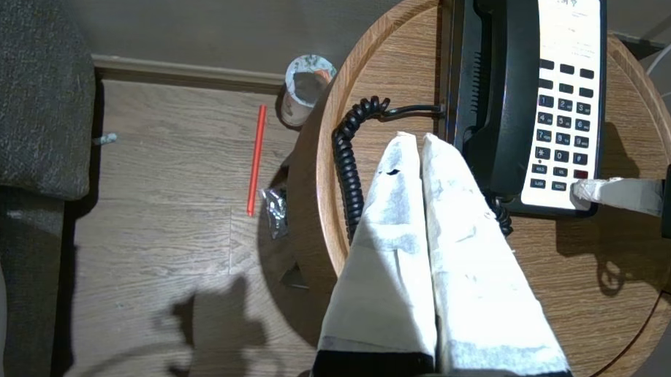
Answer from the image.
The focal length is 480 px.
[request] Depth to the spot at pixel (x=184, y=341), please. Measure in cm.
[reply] Roughly 87.5 cm
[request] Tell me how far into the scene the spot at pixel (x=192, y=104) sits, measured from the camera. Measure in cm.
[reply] Roughly 96.5 cm
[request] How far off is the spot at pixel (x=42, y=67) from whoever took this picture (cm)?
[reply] Roughly 54.0 cm
